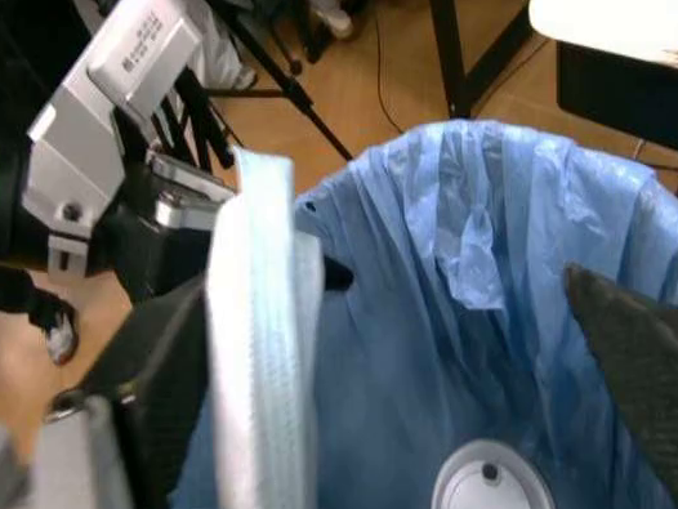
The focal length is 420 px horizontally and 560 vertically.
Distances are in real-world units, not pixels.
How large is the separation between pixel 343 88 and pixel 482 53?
1.890 feet

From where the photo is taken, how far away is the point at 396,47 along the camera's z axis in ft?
5.924

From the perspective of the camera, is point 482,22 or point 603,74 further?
point 482,22

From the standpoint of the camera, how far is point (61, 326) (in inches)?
63.14

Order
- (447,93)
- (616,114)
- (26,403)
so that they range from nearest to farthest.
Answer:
(616,114), (447,93), (26,403)

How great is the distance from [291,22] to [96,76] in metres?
2.022

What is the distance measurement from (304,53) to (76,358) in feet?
4.564

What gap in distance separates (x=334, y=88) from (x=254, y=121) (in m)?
0.398

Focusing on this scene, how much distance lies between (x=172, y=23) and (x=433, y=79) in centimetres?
148.6

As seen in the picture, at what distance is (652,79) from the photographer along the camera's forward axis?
19.4cm

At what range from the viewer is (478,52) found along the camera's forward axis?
1573 millimetres

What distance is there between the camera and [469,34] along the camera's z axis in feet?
5.417

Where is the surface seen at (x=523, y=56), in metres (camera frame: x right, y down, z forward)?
(0.659, -0.529, 1.456)

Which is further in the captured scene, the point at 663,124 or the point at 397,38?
the point at 397,38

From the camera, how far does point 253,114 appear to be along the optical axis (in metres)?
1.983

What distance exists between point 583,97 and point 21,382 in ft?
6.583

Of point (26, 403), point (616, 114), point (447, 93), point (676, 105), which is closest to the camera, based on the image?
point (676, 105)

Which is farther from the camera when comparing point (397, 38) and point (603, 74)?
point (397, 38)

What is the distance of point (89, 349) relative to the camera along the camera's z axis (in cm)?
159.3

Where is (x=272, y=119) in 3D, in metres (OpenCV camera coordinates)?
(-0.297, -0.458, 1.891)

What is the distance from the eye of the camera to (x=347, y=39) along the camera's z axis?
2.004 metres

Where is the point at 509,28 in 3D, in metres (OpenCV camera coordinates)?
(0.603, -0.596, 1.448)

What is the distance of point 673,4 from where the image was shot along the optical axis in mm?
195
